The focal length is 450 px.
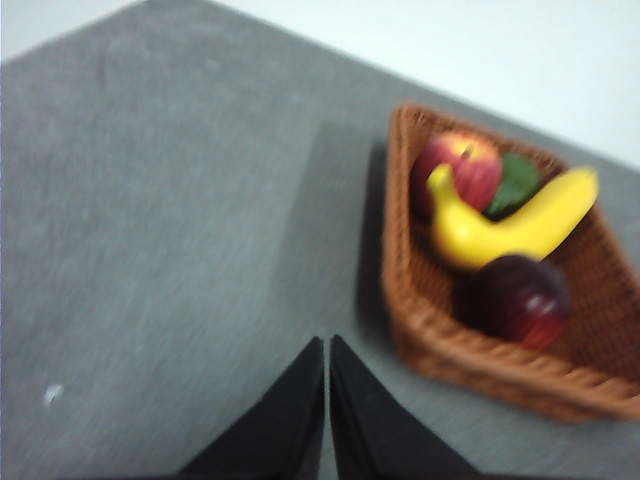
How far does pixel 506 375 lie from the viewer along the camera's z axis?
0.229 metres

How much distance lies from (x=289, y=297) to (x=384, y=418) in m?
0.210

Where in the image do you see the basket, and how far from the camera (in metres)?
(471,354), 0.221 metres

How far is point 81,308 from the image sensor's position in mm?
236

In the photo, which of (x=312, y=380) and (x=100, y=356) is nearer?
(x=312, y=380)

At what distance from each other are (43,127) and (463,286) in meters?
0.326

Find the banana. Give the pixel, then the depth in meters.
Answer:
(510, 228), 0.337 meters

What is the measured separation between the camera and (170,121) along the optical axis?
39.3cm

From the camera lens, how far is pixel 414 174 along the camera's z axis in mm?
368

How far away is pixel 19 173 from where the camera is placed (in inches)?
11.44

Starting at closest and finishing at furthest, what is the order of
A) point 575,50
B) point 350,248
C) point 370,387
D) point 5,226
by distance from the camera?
point 370,387
point 5,226
point 350,248
point 575,50

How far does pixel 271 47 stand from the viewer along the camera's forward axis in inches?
23.82

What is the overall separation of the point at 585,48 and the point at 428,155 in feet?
1.456

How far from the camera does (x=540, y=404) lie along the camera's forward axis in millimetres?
270

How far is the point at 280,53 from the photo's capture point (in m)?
0.601

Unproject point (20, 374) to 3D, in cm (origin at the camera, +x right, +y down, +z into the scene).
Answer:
(-13.7, 6.0, 20.3)

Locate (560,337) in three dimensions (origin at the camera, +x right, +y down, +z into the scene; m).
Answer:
(0.171, 0.071, 0.335)

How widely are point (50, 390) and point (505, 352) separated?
0.214 m

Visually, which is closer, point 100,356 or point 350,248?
point 100,356
